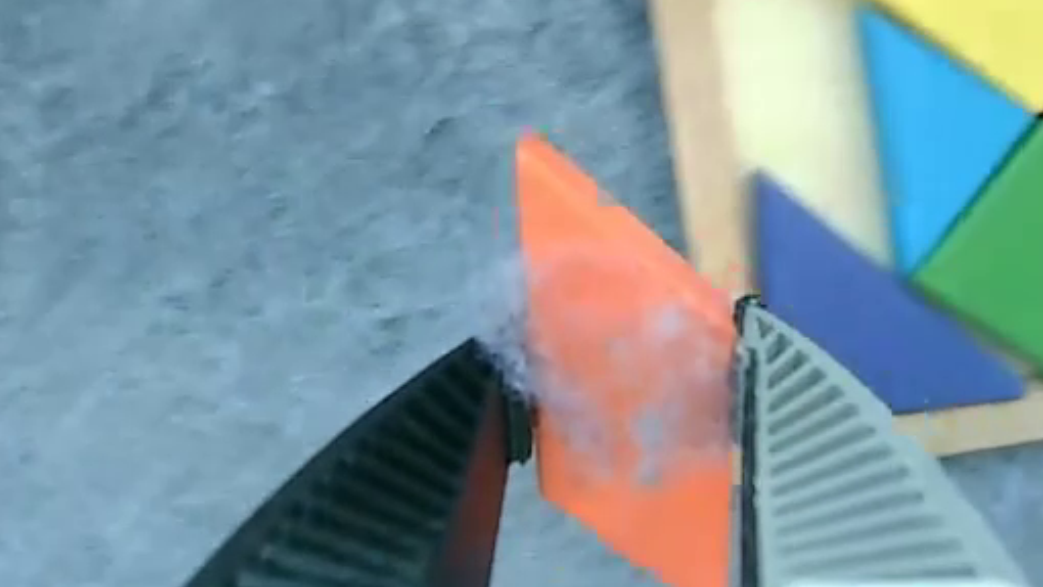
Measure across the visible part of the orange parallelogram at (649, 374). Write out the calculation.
Real size: about 2.5 cm
Edges: (535, 383), (727, 368)
Apparent size = sqrt((727 - 535)^2 + (383 - 368)^2) = 193 px
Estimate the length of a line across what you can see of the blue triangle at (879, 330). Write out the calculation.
Real size: about 5.2 cm
Edges: (754, 228), (970, 404)
Apparent size = sqrt((970 - 754)^2 + (404 - 228)^2) = 279 px
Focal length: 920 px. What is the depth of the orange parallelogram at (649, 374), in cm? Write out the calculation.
Depth = focal length * real size / apparent size = 920 * 2.5 / 193 = 11.9 cm
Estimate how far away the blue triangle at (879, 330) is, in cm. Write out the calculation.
Depth = focal length * real size / apparent size = 920 * 5.2 / 279 = 17.1 cm
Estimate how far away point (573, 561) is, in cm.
19.2
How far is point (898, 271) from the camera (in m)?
0.164
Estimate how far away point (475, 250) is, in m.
0.174
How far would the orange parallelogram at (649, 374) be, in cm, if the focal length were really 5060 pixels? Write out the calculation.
Depth = focal length * real size / apparent size = 5060 * 2.5 / 193 = 65.5 cm
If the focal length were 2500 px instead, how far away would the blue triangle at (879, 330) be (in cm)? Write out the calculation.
Depth = focal length * real size / apparent size = 2500 * 5.2 / 279 = 46.6 cm
